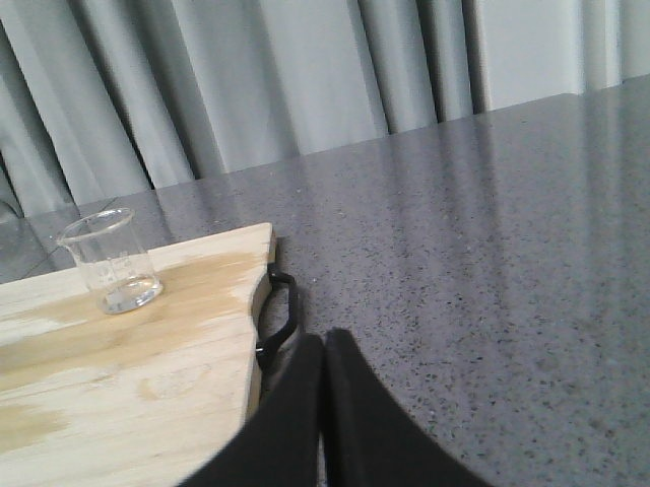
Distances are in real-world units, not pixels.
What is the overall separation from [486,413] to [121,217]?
10.53 inches

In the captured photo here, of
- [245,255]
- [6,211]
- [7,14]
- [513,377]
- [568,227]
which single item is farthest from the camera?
[6,211]

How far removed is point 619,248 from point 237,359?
0.23 metres

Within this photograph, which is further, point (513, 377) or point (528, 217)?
point (528, 217)

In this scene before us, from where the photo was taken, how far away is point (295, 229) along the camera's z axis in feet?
1.51

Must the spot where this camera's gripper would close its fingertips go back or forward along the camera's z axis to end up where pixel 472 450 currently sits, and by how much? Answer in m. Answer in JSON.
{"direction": "forward", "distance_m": 0.076}

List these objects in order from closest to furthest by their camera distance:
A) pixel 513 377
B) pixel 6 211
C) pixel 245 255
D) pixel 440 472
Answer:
pixel 440 472
pixel 513 377
pixel 245 255
pixel 6 211

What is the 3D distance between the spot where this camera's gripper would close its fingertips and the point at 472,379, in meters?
0.14

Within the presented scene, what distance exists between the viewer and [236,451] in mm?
69

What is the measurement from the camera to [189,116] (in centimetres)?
72.2

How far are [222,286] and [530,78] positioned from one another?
0.56 m

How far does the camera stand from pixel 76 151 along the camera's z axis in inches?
28.07

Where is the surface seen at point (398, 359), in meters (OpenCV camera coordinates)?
(0.036, 0.065, 0.256)

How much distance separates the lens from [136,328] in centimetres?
31.8

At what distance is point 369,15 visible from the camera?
66.8 cm

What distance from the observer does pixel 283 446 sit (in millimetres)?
70

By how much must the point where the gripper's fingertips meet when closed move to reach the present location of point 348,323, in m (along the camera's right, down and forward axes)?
(0.011, 0.022, 0.180)

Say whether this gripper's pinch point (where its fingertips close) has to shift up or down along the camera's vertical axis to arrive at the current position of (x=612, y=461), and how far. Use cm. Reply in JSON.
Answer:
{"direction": "down", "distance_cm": 4.8}

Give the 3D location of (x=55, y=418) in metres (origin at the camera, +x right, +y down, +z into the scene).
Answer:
(-0.135, 0.092, 0.248)

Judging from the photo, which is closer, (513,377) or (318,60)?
(513,377)

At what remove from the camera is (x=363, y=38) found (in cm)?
67.2

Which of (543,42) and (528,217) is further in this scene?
(543,42)

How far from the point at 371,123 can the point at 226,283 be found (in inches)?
17.04

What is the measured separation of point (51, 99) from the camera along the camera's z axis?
68.1 cm

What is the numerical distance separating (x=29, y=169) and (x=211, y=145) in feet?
0.87

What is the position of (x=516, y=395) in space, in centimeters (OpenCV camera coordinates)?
(8.0, 7.0, 21.4)

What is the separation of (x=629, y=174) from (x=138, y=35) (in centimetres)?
60.7
